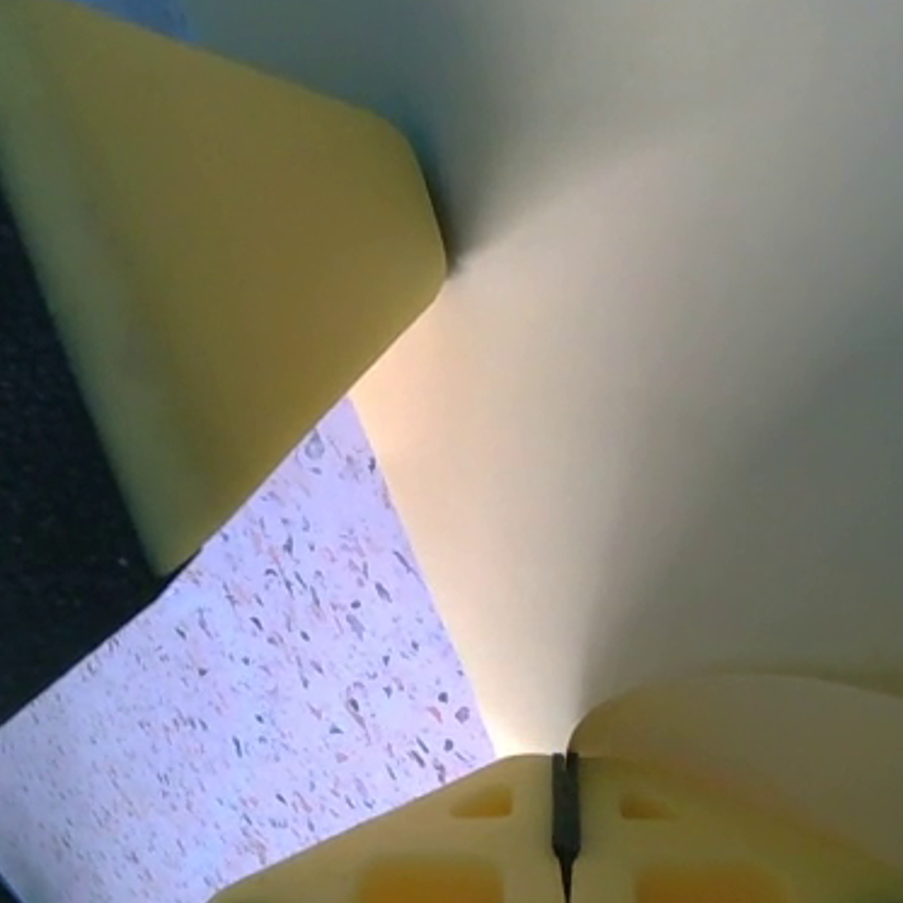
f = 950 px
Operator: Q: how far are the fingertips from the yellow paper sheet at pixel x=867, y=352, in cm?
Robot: 5.5 cm
